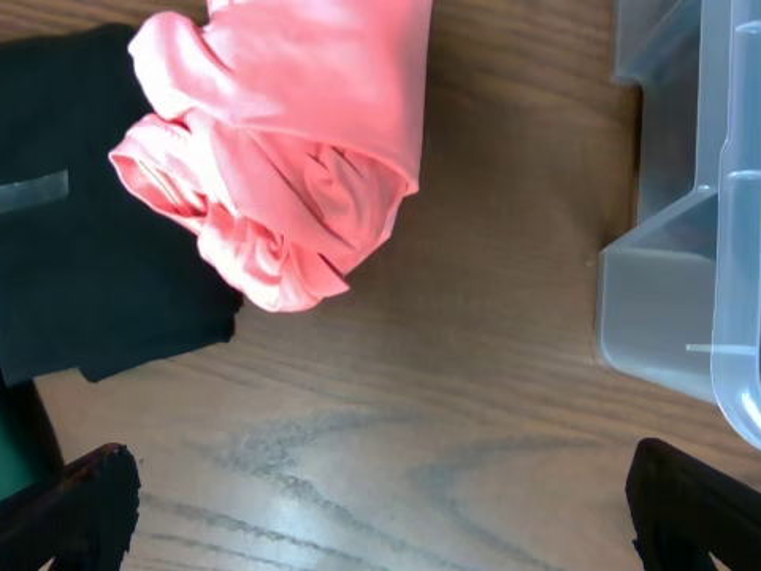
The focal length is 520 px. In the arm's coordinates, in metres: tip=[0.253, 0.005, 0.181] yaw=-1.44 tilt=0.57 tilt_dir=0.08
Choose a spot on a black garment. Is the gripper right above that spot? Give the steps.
Black garment: at (94, 292)
Going straight down, the gripper lands at: (358, 387)
Error right in the image ≈ -0.130 m
Error up in the image ≈ 0.046 m
Image right, in the arm's axes = (cos(yaw), sin(yaw)) = (cos(-1.44), sin(-1.44)) = (0.130, -0.991)
Image up, in the arm's axes = (-sin(yaw), cos(yaw)) = (0.991, 0.130)
Move = error right · image right + error up · image up = -0.130 · (0.130, -0.991) + 0.046 · (0.991, 0.130) = (0.029, 0.135) m
Goal = tip + move = (0.253, 0.005) + (0.029, 0.135) = (0.282, 0.140) m
Distance to move = √(0.029² + 0.135²) = 0.138 m
Lined up (within 0.02 m)? 0.138 ≥ 0.02, so no
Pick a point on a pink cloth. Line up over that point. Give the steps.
Pink cloth: at (270, 157)
Going straight down, the gripper lands at: (358, 387)
Error right in the image ≈ -0.044 m
Error up in the image ≈ 0.112 m
Image right, in the arm's axes = (cos(yaw), sin(yaw)) = (cos(-1.44), sin(-1.44)) = (0.130, -0.991)
Image up, in the arm's axes = (-sin(yaw), cos(yaw)) = (0.991, 0.130)
Move = error right · image right + error up · image up = -0.044 · (0.130, -0.991) + 0.112 · (0.991, 0.130) = (0.105, 0.058) m
Goal = tip + move = (0.253, 0.005) + (0.105, 0.058) = (0.358, 0.063) m
Distance to move = √(0.105² + 0.058²) = 0.120 m
Lined up to begin with (within 0.02 m)? 0.120 ≥ 0.02, so no
